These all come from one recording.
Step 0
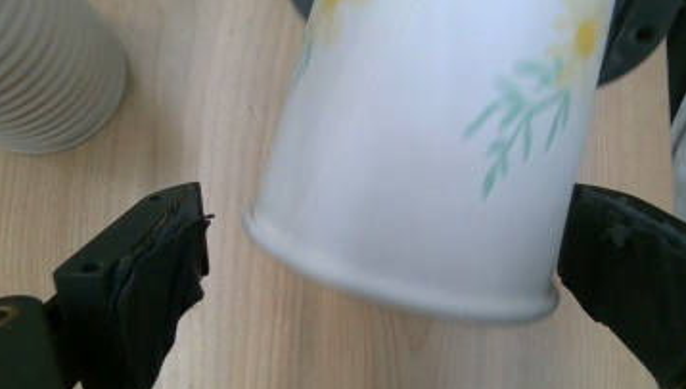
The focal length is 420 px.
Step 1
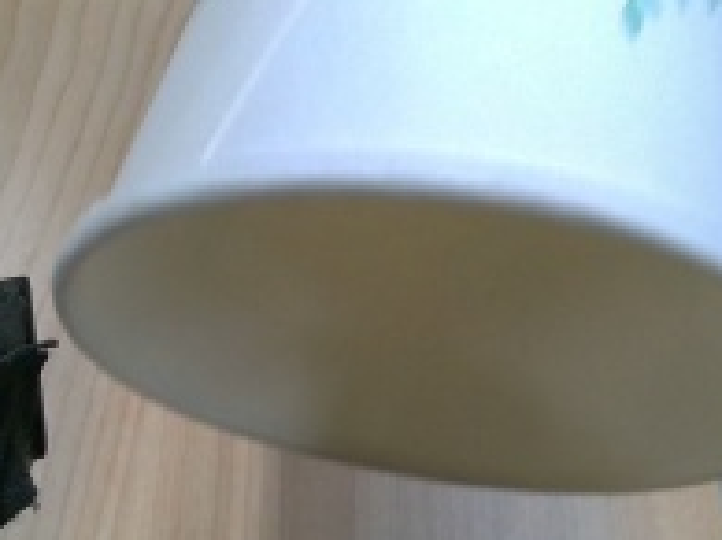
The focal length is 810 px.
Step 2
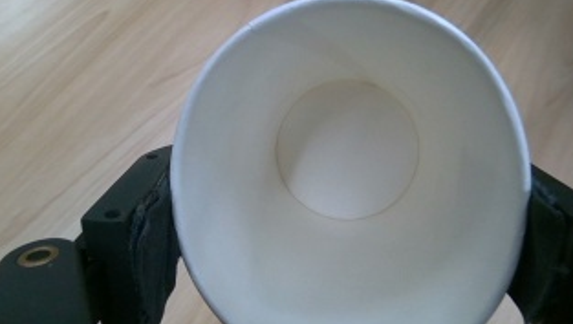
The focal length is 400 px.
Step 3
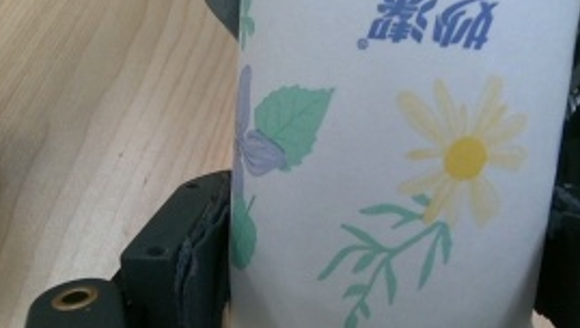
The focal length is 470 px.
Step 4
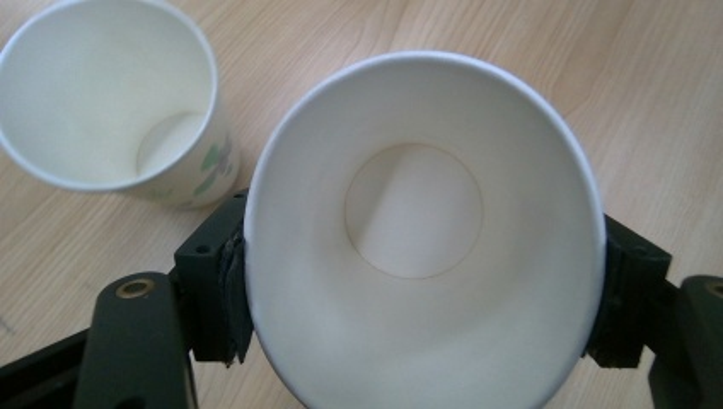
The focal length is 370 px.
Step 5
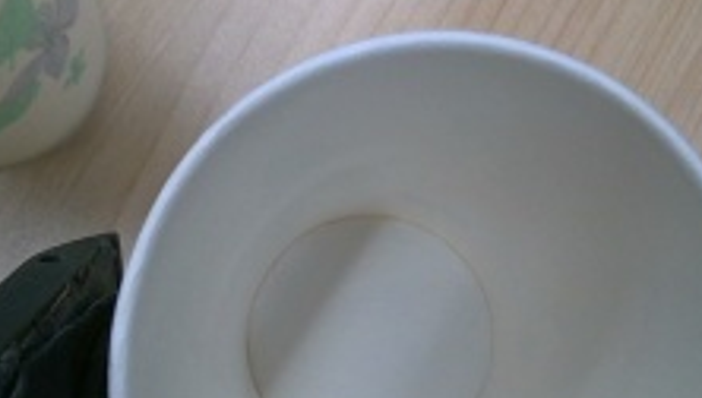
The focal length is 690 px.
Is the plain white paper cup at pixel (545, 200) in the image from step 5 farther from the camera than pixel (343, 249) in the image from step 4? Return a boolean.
false
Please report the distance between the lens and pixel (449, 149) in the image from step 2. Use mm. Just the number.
106
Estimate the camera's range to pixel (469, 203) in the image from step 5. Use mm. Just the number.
122
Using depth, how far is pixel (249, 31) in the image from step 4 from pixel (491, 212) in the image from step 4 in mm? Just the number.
185
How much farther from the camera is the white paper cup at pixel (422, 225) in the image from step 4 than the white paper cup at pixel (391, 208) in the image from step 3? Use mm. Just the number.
57
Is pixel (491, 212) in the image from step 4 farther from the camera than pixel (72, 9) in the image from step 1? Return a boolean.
false
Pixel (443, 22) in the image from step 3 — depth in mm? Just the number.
63
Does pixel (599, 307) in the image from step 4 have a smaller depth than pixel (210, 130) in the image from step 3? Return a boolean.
true
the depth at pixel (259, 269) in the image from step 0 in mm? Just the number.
181
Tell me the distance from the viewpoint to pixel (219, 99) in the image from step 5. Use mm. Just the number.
156
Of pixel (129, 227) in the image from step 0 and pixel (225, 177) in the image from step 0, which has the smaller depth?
pixel (129, 227) in the image from step 0
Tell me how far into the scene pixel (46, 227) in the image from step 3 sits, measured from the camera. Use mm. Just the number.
192
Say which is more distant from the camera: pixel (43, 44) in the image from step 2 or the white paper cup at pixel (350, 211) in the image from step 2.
pixel (43, 44) in the image from step 2
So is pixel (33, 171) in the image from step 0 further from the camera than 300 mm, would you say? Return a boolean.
false
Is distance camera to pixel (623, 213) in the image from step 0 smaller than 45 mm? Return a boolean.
false
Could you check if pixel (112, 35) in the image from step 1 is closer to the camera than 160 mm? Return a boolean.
false
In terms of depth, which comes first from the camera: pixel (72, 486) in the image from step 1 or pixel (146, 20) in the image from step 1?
pixel (72, 486) in the image from step 1
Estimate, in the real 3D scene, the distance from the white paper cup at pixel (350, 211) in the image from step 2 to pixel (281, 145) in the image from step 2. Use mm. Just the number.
34
